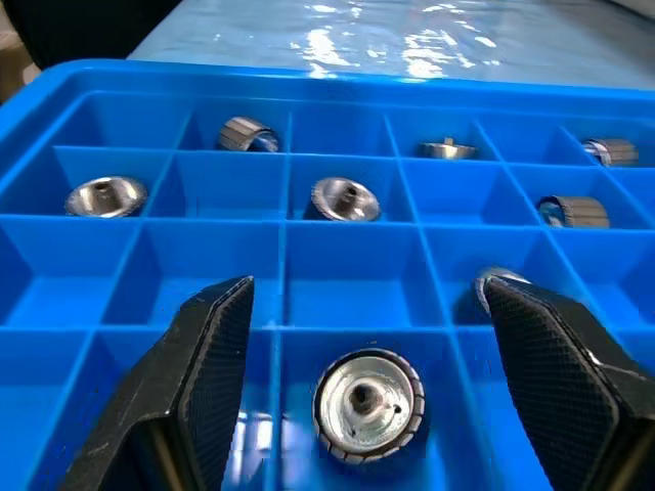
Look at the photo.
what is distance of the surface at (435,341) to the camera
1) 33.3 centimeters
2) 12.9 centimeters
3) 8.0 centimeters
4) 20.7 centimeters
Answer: 2
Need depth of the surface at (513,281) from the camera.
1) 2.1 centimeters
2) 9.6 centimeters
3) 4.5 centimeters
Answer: 2
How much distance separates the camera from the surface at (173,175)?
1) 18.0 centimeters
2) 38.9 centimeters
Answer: 1
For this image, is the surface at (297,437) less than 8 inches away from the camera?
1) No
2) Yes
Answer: 2
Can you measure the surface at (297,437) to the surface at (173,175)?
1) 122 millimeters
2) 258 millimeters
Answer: 1
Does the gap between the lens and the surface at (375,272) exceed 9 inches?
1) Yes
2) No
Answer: 2
